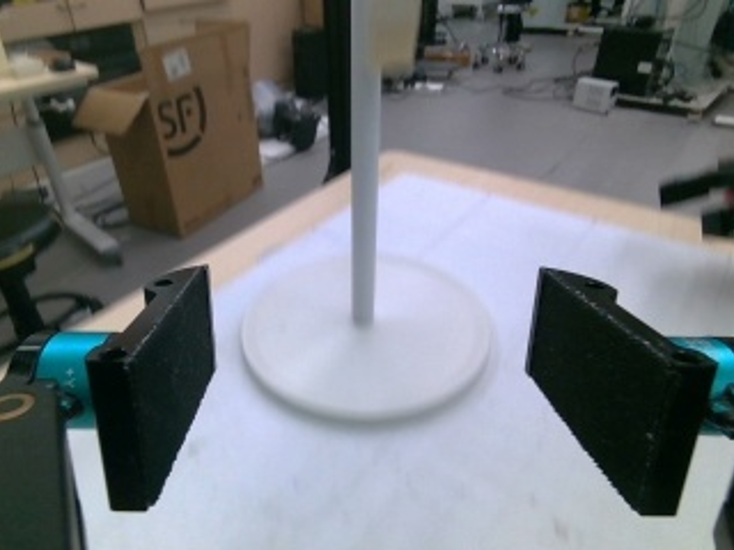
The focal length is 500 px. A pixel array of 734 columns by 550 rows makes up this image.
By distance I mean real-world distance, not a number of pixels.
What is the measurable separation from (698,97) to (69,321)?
3560 millimetres

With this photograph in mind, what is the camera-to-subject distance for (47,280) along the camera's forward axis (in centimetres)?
159.0

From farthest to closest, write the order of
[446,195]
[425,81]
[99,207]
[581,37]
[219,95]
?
1. [581,37]
2. [425,81]
3. [99,207]
4. [219,95]
5. [446,195]

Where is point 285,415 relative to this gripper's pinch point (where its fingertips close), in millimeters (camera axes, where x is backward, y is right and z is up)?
(-239, -58, -93)

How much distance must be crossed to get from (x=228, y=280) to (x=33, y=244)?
0.71 metres

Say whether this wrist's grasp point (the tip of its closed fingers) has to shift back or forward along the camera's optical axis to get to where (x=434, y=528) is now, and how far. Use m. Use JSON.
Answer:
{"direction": "forward", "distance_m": 0.176}

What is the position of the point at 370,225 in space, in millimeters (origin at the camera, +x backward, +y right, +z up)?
(-371, 2, 37)

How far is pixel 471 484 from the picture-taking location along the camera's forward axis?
31.4cm

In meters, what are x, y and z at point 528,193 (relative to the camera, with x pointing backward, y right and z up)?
(-0.690, 0.215, 0.110)

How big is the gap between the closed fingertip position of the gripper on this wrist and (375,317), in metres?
0.32

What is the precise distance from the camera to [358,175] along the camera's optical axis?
341 millimetres

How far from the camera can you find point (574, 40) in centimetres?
471.0

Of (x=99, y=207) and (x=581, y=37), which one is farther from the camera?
(x=581, y=37)

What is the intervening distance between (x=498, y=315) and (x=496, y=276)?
0.200 feet

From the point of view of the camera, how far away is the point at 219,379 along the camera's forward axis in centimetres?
38.0

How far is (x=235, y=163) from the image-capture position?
6.528 feet

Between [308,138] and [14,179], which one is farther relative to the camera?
[308,138]

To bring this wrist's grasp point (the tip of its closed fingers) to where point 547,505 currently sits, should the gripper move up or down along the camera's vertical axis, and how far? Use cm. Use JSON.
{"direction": "down", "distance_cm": 12.9}

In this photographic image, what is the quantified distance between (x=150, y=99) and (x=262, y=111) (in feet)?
3.41

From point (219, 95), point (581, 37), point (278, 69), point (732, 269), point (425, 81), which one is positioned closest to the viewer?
point (732, 269)

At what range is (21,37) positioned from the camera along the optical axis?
6.681 ft

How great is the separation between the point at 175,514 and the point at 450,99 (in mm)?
3389

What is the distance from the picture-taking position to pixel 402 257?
506 millimetres

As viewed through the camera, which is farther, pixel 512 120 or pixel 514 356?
pixel 512 120

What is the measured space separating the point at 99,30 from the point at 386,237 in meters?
2.50

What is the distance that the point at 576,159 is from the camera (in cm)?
247.9

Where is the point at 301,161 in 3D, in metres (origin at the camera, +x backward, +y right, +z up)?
(-2.455, -0.329, 0.564)
